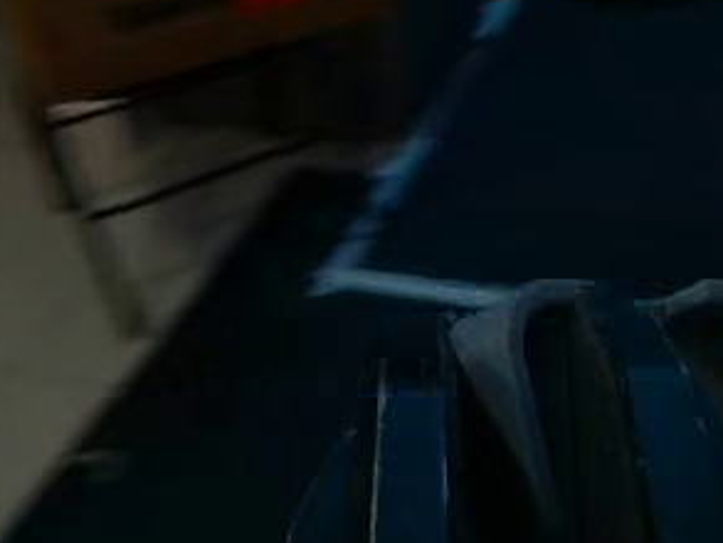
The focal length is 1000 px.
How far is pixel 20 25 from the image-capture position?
1111mm

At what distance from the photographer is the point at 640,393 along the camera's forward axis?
82 millimetres

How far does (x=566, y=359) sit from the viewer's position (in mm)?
96

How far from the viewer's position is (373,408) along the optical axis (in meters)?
0.092

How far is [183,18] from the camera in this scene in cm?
117.6

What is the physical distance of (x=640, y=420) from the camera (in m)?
0.079

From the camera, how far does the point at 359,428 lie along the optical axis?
8.5cm

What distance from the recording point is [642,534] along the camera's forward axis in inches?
2.86
